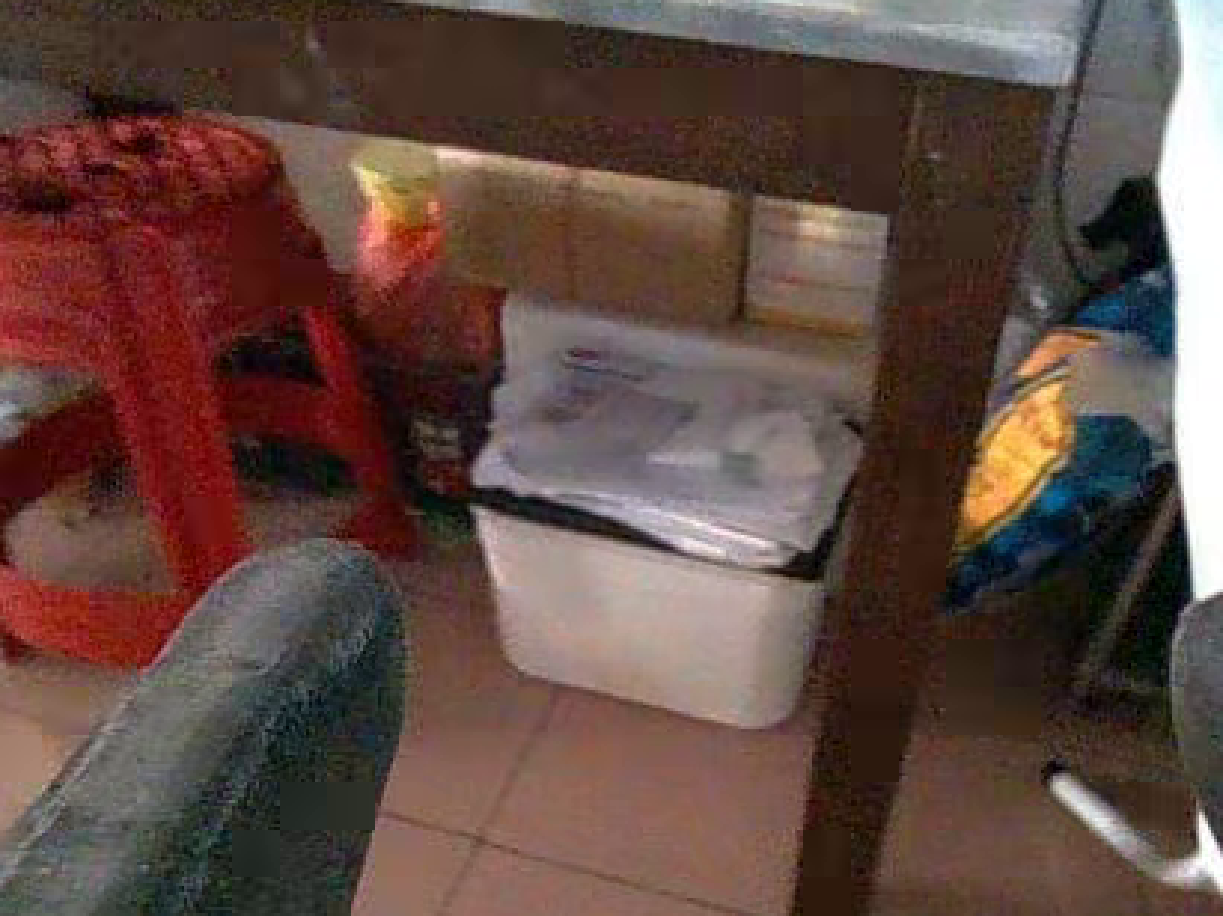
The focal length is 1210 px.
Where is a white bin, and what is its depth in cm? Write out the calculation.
Position in the image: (644, 626)
Opposite edges: (493, 592), (808, 660)
Span in the image = √((808 − 493)² + (660 − 592)²) = 322 px
Actual span ≈ 30.0 cm
Distance = focal length × actual span / span in the image = 1210 × 30.0 / 322 = 112.7 cm
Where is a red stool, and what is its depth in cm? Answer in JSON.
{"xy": [117, 248], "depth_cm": 89.2}
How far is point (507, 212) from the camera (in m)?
1.172
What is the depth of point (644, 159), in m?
0.609
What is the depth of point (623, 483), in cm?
102.3
